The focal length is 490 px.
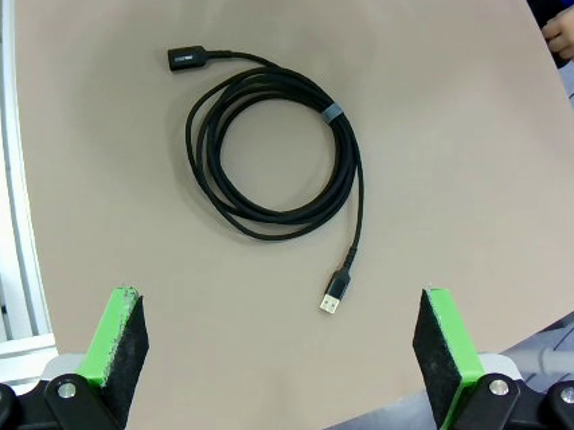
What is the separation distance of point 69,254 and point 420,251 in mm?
295

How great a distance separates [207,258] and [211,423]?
129mm

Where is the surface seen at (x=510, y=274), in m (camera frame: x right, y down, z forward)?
(0.222, 0.062, 0.452)

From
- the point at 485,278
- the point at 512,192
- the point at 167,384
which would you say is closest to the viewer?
the point at 167,384

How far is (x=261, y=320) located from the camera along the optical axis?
377 mm

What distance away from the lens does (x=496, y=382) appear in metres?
0.094

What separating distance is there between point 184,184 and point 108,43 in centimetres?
14.3

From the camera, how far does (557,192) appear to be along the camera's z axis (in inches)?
19.38

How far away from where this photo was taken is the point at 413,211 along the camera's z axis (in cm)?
43.3

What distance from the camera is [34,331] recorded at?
1.490ft

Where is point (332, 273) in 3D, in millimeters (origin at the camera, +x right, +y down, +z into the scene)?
(38, 48, 400)

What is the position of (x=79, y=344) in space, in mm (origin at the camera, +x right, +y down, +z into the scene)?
(-153, 99, 336)

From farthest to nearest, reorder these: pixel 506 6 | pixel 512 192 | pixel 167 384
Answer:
pixel 506 6 → pixel 512 192 → pixel 167 384

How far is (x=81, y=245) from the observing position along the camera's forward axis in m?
0.349

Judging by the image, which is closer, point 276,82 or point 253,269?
point 253,269

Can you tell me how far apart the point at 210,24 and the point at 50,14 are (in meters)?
0.147

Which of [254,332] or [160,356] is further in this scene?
[254,332]

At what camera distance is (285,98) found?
0.418 metres

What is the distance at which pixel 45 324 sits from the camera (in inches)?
18.04

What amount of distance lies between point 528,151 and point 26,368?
1.914 feet

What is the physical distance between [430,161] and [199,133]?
217 millimetres

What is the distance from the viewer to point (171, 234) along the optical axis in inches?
14.56

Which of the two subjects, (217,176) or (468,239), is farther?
(468,239)
